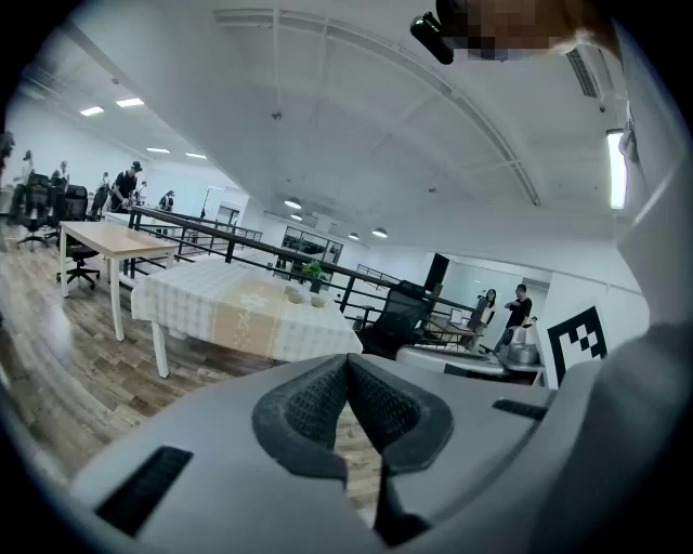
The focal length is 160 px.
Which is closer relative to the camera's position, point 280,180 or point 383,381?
point 383,381

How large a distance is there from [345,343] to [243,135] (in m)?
3.840

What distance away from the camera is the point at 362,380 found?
88mm

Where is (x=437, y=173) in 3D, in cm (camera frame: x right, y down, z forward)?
(199.0, -216.7, 291.0)

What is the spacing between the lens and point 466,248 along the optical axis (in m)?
3.453

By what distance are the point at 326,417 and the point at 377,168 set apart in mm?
4290

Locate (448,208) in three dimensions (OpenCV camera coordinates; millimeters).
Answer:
(2713, -1738, 3700)

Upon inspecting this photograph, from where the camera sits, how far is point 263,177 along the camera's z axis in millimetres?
4154

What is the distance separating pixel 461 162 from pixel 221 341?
4182 millimetres

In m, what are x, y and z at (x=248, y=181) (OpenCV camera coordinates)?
(-2.721, -2.644, 3.876)

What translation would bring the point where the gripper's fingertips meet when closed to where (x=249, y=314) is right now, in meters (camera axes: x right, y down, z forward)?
(-0.490, 0.148, 0.640)

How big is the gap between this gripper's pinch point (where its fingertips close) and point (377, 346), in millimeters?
1677

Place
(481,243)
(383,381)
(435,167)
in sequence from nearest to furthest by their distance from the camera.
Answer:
(383,381), (435,167), (481,243)

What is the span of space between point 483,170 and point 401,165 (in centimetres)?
169.5

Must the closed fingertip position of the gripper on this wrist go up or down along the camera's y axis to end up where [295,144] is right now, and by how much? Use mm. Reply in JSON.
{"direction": "up", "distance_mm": 3017}

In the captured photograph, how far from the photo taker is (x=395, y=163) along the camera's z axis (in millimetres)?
3099

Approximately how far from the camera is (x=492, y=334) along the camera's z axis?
3095 mm

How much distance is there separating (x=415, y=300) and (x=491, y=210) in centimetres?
323.0

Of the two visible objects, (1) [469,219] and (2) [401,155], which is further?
(1) [469,219]

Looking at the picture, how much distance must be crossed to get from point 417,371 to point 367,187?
4.925 meters

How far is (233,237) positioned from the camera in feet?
5.002

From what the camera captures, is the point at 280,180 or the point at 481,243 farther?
the point at 280,180

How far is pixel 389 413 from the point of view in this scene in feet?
0.211

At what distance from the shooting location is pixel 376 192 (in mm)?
4339

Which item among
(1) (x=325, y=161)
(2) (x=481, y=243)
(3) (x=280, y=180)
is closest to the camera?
(2) (x=481, y=243)

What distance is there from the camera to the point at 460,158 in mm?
2310

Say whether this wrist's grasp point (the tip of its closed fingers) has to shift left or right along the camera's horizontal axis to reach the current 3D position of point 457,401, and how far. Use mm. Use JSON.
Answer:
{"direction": "right", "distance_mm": 38}
